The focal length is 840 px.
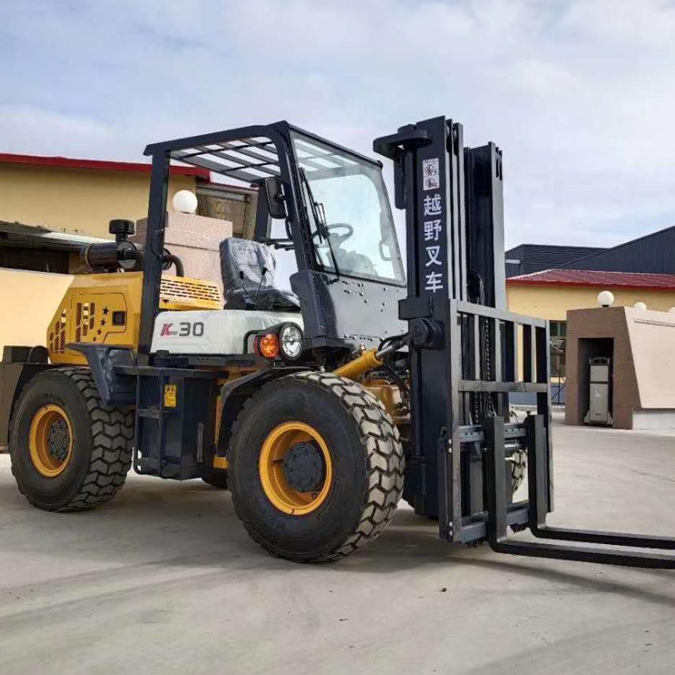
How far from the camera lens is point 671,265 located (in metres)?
40.7

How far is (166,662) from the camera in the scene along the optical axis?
3299 mm

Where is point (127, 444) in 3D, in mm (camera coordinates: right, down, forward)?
(-1625, 831, 6512)

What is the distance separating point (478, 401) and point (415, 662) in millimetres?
2182

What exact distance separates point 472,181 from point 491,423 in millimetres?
1689

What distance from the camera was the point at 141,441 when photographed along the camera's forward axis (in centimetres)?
619

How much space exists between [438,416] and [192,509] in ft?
9.78

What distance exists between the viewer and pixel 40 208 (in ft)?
54.7

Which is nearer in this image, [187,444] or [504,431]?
[504,431]

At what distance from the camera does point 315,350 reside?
214 inches

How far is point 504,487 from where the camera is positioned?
15.7 feet

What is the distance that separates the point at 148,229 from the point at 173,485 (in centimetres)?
324

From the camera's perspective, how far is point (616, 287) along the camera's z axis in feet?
103

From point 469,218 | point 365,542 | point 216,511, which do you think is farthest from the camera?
point 216,511

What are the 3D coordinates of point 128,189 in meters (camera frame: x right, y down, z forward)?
(-4.17, -2.95, 16.85)

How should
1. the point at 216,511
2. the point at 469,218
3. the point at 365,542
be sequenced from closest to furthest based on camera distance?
1. the point at 365,542
2. the point at 469,218
3. the point at 216,511

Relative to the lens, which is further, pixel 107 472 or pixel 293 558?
pixel 107 472

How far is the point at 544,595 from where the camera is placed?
4.28 metres

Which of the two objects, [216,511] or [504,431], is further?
[216,511]

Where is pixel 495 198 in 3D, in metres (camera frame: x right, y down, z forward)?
(1.05, -0.92, 5.58)

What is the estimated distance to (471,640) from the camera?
3.59 m

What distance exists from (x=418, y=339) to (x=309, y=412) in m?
0.75

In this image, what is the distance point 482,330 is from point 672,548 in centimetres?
168
